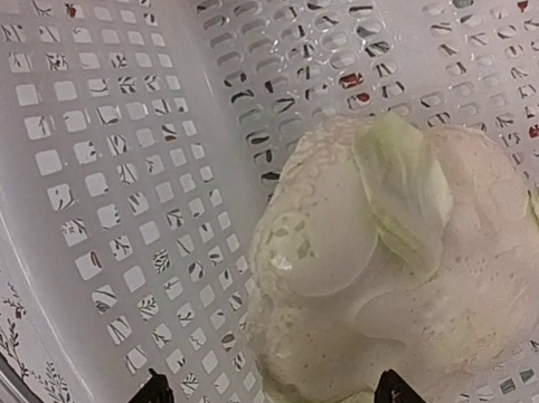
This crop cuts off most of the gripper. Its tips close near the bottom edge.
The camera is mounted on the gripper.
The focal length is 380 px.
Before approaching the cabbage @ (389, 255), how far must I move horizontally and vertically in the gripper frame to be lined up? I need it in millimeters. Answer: 31 millimeters right; 32 millimeters up
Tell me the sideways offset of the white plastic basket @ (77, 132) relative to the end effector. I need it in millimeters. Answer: 57 millimeters left
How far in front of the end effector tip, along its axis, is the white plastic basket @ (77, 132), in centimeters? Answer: ~3.9 centimeters
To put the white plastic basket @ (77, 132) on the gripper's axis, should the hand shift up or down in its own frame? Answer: up
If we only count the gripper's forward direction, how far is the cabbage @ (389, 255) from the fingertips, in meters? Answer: ~0.018 meters
